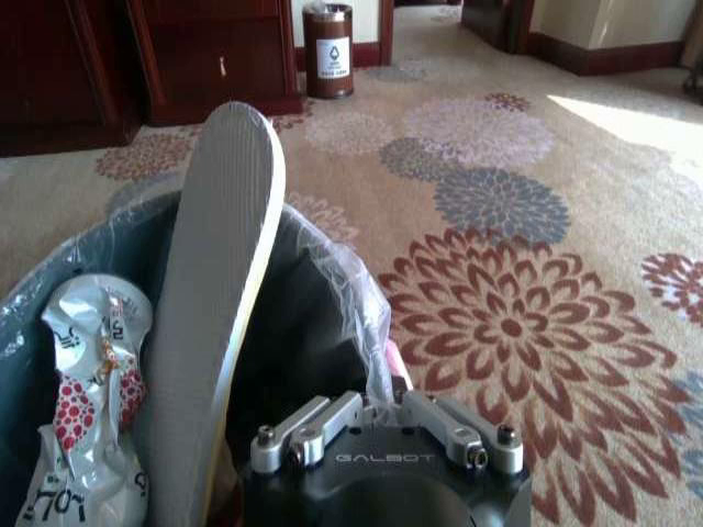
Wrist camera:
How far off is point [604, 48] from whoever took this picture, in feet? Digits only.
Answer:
6.1
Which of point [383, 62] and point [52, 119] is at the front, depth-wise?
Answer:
point [52, 119]
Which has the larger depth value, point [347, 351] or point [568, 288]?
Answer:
point [568, 288]
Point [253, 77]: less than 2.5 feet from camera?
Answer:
no
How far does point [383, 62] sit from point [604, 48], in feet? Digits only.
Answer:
3.8
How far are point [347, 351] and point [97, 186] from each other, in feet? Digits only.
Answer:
4.0
